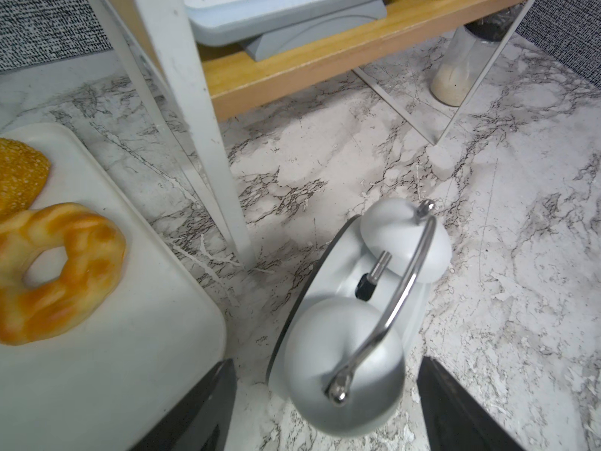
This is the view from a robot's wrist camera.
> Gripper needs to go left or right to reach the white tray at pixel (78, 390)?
Should be left.
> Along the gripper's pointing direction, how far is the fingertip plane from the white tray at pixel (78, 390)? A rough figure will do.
Estimated 4cm.
